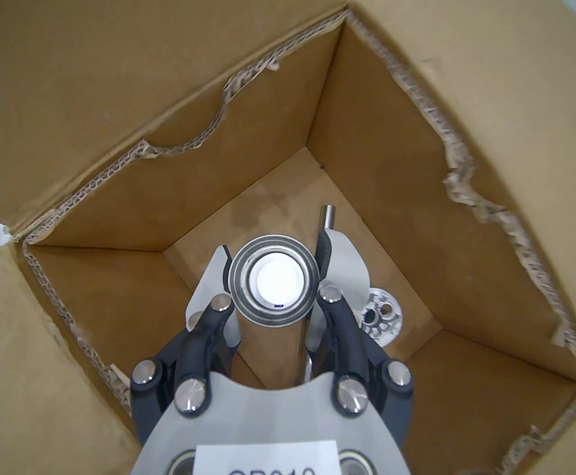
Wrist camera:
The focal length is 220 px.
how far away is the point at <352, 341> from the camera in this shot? 7.0 cm
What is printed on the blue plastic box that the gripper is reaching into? The box isn't blue plastic; it is brown cardboard, and no printing is visible on it.
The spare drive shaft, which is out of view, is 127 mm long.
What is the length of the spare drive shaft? The spare drive shaft is 127 mm long.
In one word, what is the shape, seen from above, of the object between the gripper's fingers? Round
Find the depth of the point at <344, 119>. 18.1 cm
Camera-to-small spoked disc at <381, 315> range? 21.2 cm
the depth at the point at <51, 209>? 11.6 cm
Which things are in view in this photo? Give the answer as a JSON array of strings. ["cardboard box", "robot gripper", "round metallic object with a white center", "metal rod", "silver disc with holes", "white label"]
